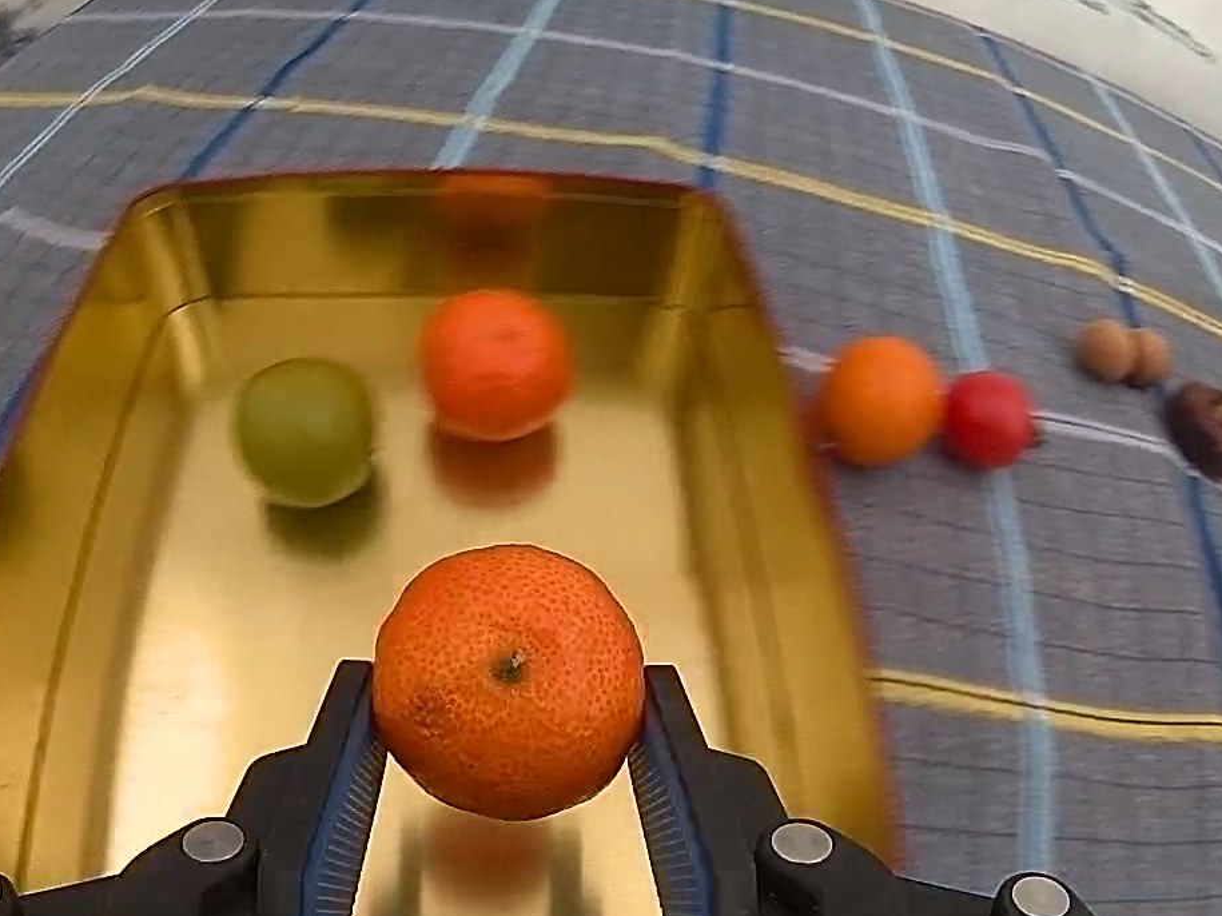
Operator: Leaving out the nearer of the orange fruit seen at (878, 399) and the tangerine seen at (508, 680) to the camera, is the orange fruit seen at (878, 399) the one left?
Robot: Yes.
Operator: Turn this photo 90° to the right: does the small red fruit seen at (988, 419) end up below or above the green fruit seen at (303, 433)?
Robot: Below.
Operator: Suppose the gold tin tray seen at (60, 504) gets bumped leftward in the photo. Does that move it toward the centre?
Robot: No.
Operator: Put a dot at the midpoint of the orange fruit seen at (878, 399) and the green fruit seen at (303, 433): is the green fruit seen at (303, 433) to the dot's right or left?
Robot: Left.
